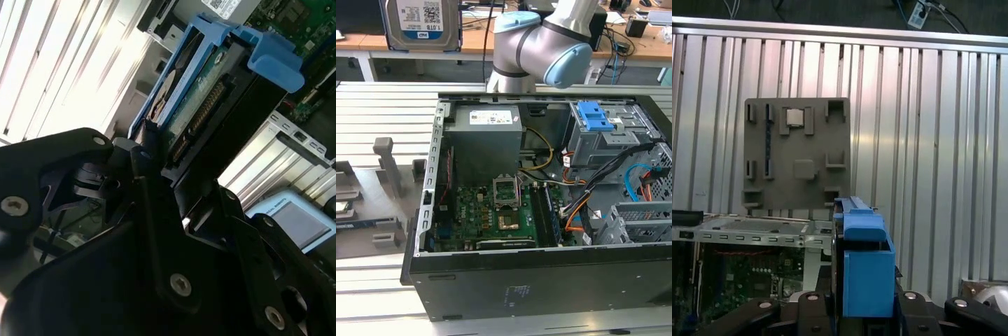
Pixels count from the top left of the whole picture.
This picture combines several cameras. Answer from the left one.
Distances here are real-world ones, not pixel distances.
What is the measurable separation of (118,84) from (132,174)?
0.445 metres

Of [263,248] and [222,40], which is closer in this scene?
[263,248]

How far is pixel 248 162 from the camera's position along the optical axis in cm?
62.0

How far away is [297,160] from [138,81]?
1.256 feet

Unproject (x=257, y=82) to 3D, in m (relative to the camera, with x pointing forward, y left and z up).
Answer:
(0.112, -0.036, 0.034)

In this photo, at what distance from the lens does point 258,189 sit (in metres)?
0.664

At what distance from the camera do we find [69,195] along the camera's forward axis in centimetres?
10.2

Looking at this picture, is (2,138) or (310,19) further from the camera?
(2,138)

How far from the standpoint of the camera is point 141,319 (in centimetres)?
6.1

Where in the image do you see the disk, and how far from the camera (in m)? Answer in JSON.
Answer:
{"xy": [202, 91], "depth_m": 0.127}

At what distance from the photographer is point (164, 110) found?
6.43 inches

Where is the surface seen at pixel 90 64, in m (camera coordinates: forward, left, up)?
(0.499, 0.142, 0.189)

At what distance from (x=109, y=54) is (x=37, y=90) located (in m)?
0.160

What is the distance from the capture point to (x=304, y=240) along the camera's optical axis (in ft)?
2.405

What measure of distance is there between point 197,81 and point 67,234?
181.1cm

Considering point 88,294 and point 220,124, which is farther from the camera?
point 220,124

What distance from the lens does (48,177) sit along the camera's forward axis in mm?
86

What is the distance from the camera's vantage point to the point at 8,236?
61 mm
